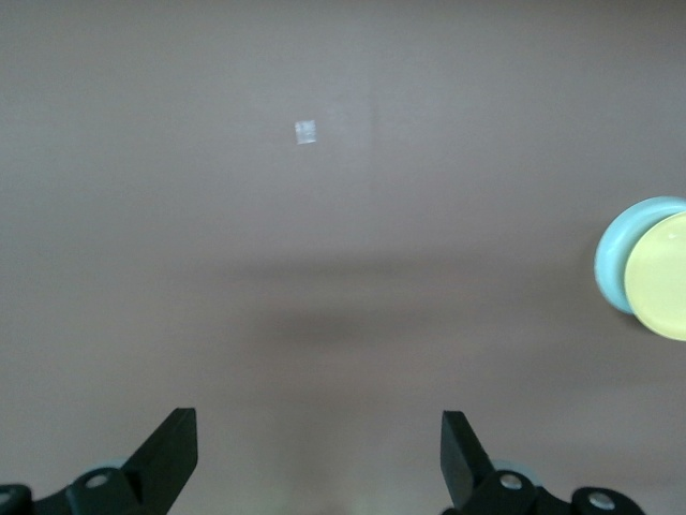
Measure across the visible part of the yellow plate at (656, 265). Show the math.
Real size ≈ 15.8 cm
Edges: (655, 225), (655, 332)
Size in the image = 332 − 225 = 107 px
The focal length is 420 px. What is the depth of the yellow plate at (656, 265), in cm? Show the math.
Distance from the camera = focal length × real size ÷ size in the image = 420 × 15.8 ÷ 107 = 62.0 cm
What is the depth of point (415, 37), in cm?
55.3
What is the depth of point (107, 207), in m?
0.61
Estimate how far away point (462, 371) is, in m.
0.67
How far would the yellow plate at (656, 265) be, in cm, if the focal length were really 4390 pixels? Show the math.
Distance from the camera = focal length × real size ÷ size in the image = 4390 × 15.8 ÷ 107 = 648.2 cm
